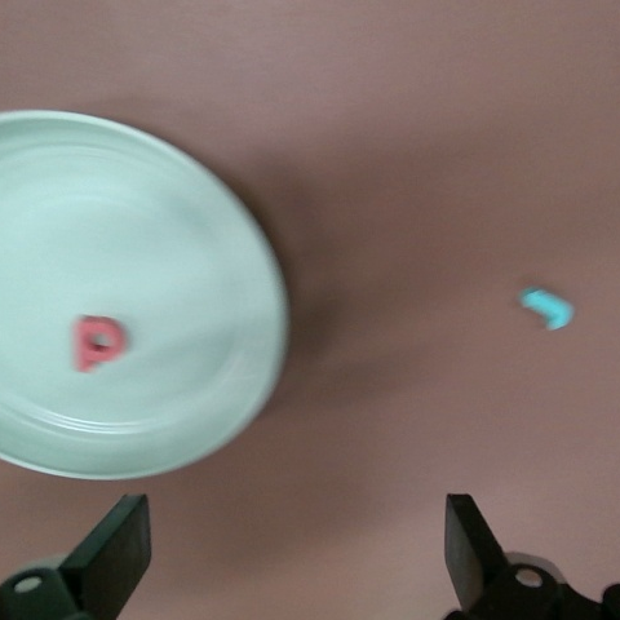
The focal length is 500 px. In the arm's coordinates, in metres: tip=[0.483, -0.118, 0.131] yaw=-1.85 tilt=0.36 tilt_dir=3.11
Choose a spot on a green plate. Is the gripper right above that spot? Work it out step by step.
Green plate: at (56, 218)
Where the gripper would land: (288, 322)
Gap right in the picture ≈ -0.112 m
Gap up in the picture ≈ 0.068 m
Picture right, in the arm's axes = (cos(yaw), sin(yaw)) = (cos(-1.85), sin(-1.85)) = (-0.276, -0.961)
Picture up, in the arm's axes = (-sin(yaw), cos(yaw)) = (0.961, -0.276)
Move = gap right × picture right + gap up × picture up = -0.112 × (-0.276, -0.961) + 0.068 × (0.961, -0.276) = (0.096, 0.089) m
Goal = tip + move = (0.483, -0.118) + (0.096, 0.089) = (0.579, -0.029) m
Distance to move = √(0.096² + 0.089²) = 0.131 m
Lined up (within 0.02 m)? 0.131 ≥ 0.02, so no
